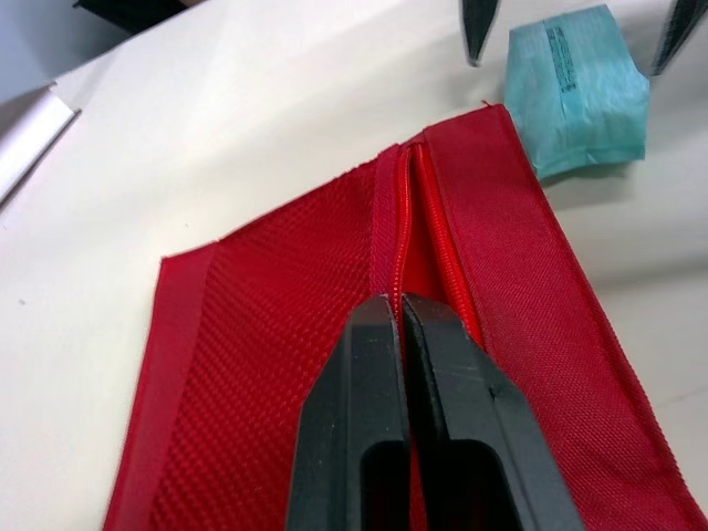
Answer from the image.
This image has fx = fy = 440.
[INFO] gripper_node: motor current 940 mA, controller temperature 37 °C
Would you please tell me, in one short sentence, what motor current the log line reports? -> The log line reports a motor current of 940 mA.
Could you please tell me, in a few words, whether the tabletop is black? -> No, it's whitish.
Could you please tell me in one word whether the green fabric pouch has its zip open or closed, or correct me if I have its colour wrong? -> Red
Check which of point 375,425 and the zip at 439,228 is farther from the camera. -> The zip at 439,228.
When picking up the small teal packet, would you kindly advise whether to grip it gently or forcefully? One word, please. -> Gently
